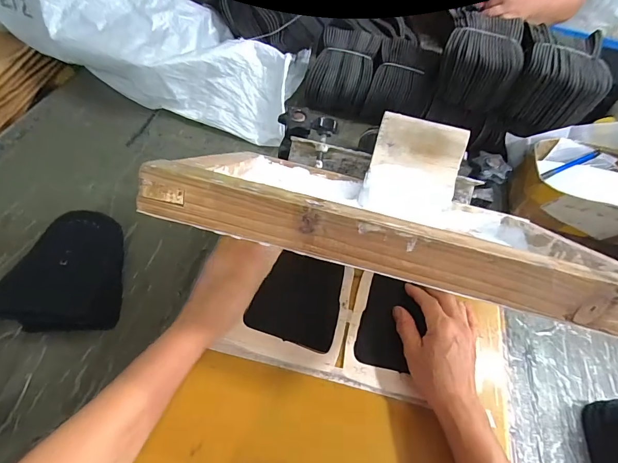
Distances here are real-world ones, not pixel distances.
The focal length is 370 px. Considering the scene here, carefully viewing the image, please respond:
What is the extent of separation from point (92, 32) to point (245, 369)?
23.02 inches

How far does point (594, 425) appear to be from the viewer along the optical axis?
0.416 m

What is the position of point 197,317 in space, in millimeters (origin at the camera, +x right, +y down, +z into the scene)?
(-100, 77, 326)

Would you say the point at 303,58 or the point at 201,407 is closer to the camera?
the point at 201,407

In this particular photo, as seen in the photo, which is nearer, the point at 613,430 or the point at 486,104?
the point at 613,430

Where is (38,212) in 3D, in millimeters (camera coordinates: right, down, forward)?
(-384, -28, 515)

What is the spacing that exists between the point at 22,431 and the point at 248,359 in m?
0.233

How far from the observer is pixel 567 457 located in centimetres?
40.9

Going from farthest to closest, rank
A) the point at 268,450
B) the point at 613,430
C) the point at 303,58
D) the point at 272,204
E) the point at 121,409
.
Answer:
1. the point at 303,58
2. the point at 613,430
3. the point at 268,450
4. the point at 121,409
5. the point at 272,204

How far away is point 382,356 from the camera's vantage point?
0.402 m

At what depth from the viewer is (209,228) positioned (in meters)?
0.228

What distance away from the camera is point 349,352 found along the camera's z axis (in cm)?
40.2

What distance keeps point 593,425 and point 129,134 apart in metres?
0.760

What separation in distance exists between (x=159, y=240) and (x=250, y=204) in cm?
34.3

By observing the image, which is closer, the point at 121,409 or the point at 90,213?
the point at 121,409

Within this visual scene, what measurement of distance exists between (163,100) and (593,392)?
75.0 centimetres

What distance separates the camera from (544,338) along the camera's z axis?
492mm

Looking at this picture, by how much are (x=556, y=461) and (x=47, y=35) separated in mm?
919

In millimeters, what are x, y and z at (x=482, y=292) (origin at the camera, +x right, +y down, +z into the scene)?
(102, 36, 218)

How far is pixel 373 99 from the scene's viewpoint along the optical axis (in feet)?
2.215

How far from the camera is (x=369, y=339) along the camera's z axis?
1.350ft

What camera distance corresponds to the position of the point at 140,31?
0.609m

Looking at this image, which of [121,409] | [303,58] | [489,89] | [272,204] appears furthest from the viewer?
[303,58]
